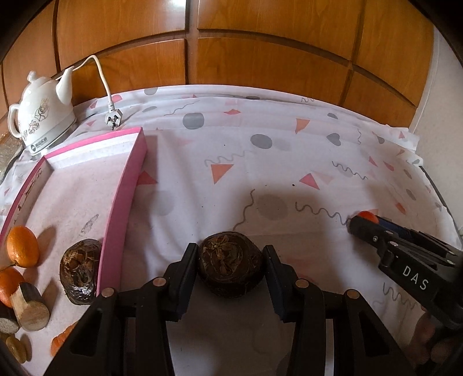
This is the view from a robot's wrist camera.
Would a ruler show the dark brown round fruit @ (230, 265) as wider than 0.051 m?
No
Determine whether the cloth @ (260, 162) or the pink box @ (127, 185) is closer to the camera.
It's the pink box.
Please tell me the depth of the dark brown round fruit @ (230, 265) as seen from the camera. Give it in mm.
It's 98 mm away.
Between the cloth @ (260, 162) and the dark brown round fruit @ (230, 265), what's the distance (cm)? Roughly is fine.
approx 14 cm
